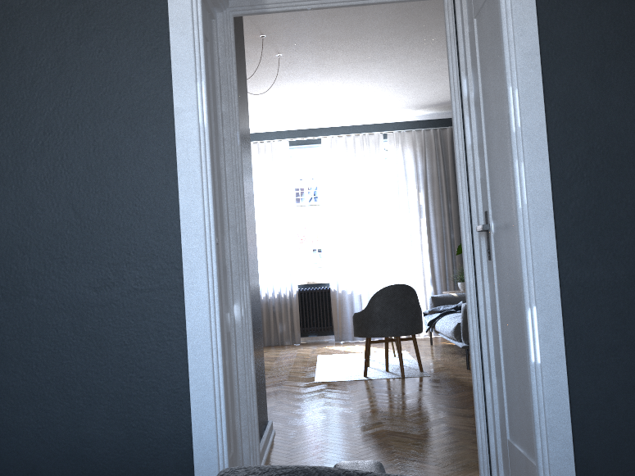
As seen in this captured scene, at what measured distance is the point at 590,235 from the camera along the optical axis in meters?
2.32

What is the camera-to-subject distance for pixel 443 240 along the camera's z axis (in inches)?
384

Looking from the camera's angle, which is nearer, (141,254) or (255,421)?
(141,254)

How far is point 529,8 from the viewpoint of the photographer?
2330 mm

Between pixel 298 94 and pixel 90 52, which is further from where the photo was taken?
pixel 298 94

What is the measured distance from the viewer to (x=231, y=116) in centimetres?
329

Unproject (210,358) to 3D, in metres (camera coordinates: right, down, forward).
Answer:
(-0.34, 0.38, 2.30)

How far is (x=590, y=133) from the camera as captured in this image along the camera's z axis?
2339 millimetres

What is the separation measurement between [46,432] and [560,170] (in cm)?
185

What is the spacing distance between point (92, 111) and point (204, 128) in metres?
0.38

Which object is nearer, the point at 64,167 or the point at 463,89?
the point at 64,167

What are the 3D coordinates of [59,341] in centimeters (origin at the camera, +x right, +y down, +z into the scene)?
(-84, 34, 233)

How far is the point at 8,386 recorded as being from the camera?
233cm

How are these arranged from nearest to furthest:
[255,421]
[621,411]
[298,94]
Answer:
[621,411] → [255,421] → [298,94]

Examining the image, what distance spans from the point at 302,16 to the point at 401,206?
4398 millimetres

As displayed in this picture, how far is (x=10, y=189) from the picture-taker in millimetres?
2359

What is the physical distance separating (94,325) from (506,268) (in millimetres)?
1565

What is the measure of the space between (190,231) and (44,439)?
83cm

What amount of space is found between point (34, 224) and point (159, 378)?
2.15 ft

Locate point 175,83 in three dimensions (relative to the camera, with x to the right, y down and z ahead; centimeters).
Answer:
(-46, -50, 234)

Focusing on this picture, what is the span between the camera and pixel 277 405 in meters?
5.36

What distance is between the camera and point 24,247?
7.71 ft

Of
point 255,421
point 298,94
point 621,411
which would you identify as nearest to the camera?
point 621,411
